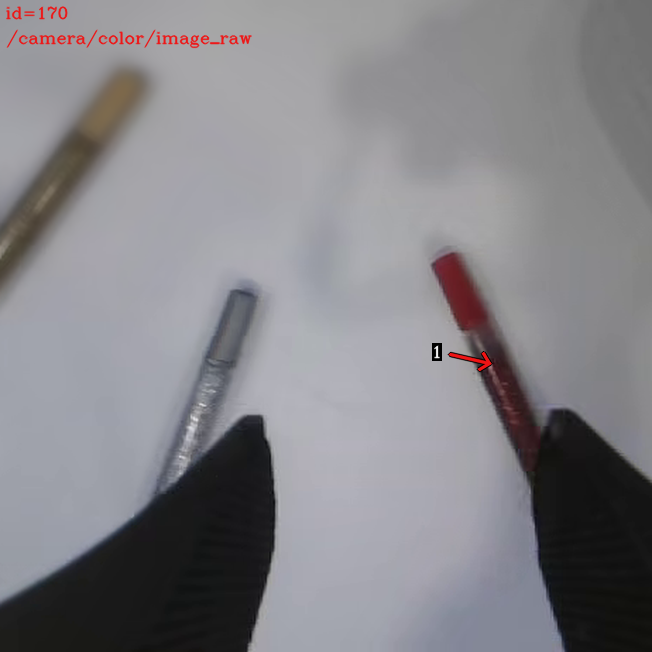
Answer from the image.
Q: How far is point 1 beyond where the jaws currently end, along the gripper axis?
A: 15.5 cm
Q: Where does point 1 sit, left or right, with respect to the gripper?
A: right
